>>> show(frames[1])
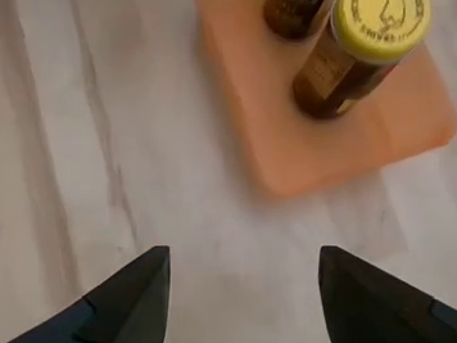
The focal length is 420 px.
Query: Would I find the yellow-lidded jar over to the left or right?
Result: right
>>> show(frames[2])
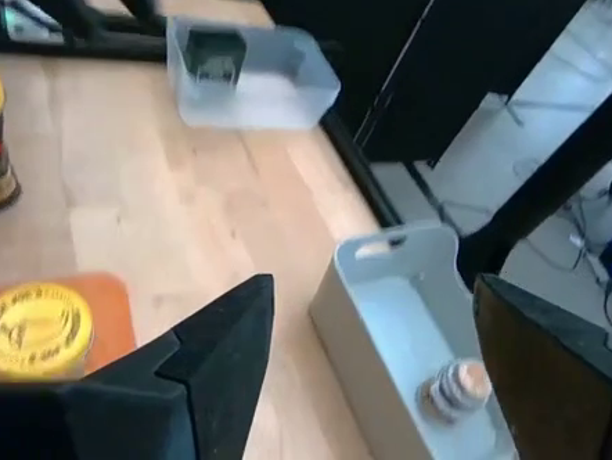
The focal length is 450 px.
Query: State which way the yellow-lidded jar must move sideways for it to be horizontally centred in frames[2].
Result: right
